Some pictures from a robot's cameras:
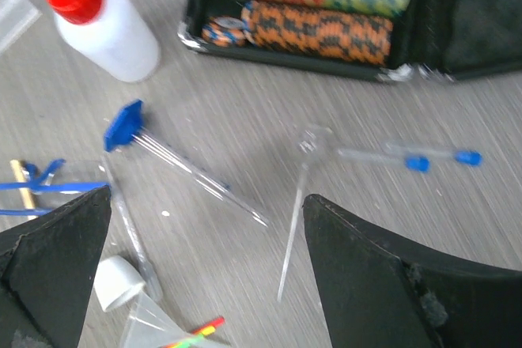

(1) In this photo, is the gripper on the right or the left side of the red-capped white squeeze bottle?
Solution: Right
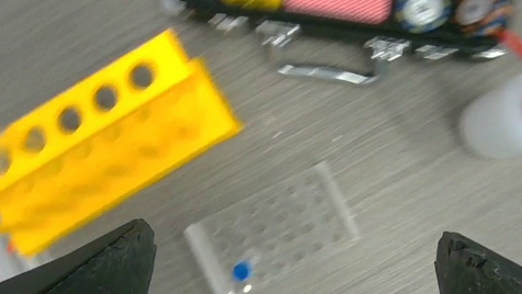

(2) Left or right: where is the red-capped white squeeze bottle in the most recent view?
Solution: Right
